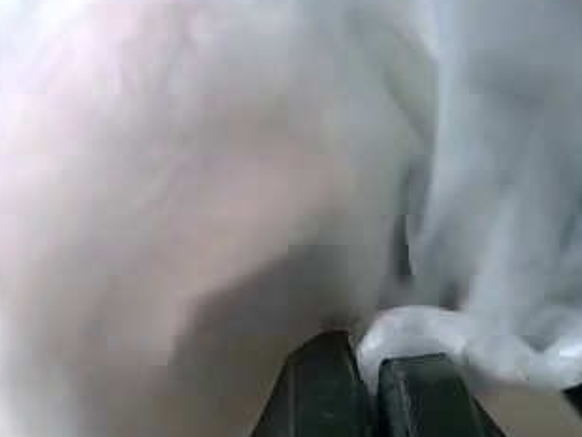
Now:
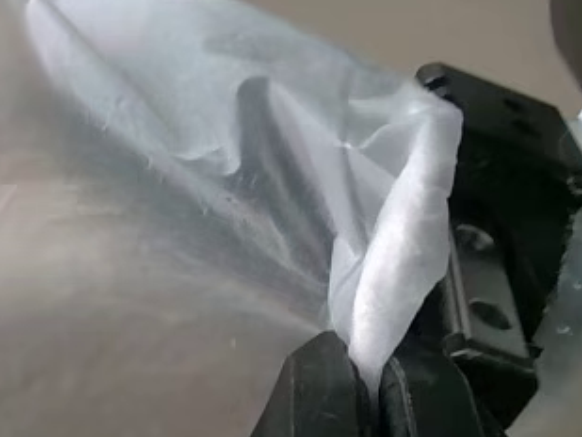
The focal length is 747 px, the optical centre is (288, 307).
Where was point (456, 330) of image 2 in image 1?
moved
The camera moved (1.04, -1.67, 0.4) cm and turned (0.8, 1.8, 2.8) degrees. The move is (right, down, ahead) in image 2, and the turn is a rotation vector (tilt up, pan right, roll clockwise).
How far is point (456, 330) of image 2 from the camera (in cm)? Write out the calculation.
Match in image 1: it moved, so can't triangulate
Depth ≈ 9.2 cm
